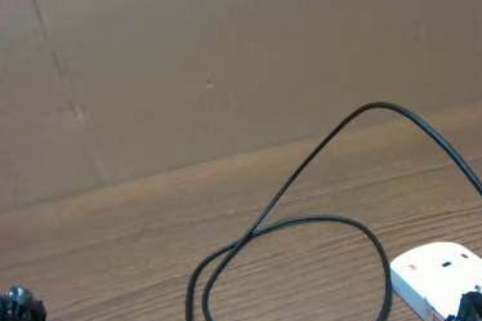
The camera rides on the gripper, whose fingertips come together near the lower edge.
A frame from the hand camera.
Q: lateral delta fingertips to the white power strip @ [440, 271]
Roughly is fine. Write numbers in words.
A: Right five inches
Q: How much farther forward along the gripper's axis is the white power strip @ [440, 271] than the fingertips? Roughly is fine. Write numbers in words.
A: Seven inches
